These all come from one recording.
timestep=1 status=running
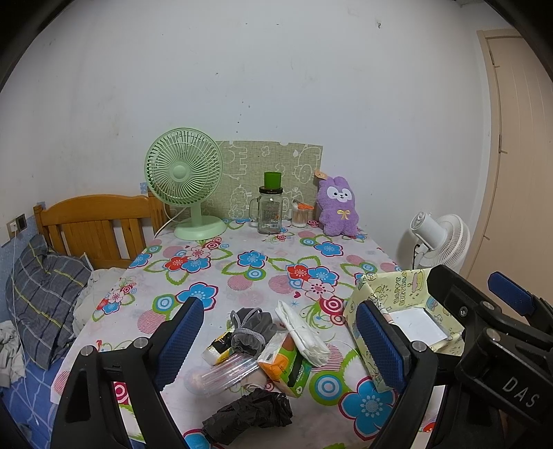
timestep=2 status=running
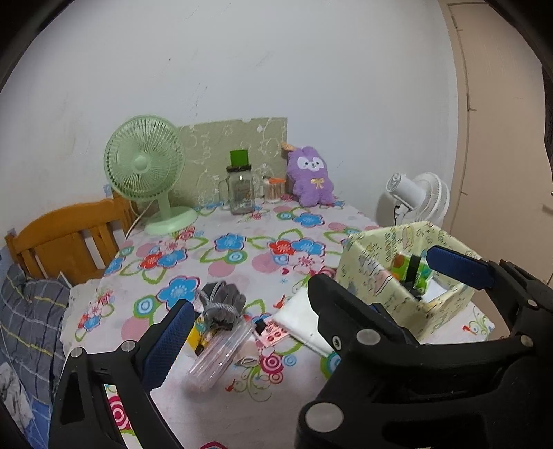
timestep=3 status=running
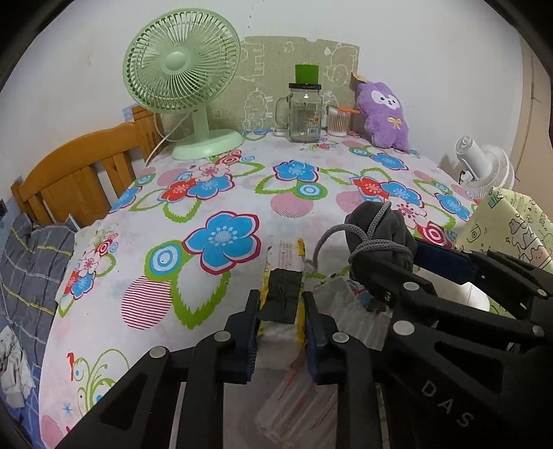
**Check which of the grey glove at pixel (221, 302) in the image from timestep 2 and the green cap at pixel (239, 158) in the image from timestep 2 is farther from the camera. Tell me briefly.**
It's the green cap.

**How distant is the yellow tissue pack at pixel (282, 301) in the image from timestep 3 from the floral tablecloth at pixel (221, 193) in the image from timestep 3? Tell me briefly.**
227 millimetres or so.

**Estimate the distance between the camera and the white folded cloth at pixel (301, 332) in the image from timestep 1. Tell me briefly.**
It's roughly 241 millimetres from the lens.

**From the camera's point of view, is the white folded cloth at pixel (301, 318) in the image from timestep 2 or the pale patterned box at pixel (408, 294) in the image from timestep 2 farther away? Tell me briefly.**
Probably the white folded cloth.

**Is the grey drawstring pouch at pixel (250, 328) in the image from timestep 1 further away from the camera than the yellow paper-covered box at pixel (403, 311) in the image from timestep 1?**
no

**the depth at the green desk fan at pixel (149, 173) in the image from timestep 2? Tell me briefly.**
Somewhere near 417 millimetres.

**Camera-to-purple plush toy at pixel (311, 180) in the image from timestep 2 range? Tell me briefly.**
That's 645 millimetres.

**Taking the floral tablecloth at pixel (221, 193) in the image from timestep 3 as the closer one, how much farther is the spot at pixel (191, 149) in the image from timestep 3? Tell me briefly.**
110 millimetres.

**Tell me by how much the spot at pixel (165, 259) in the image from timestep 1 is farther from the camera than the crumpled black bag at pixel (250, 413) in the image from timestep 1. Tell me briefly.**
I'd say 334 millimetres.

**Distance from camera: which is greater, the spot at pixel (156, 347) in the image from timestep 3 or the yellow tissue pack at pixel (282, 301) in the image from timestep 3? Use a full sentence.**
The yellow tissue pack at pixel (282, 301) in the image from timestep 3 lies farther out.

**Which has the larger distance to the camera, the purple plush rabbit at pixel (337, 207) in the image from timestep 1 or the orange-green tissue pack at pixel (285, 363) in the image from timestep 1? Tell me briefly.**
The more distant is the purple plush rabbit.

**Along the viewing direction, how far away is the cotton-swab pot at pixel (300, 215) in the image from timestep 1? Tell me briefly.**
723 millimetres or so.

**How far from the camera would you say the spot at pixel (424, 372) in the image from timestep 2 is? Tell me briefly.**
That's 36 millimetres.

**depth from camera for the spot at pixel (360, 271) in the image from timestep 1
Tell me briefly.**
I'd estimate 496 millimetres.

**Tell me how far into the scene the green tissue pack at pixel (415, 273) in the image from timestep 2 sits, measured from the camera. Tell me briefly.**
It's about 291 millimetres away.

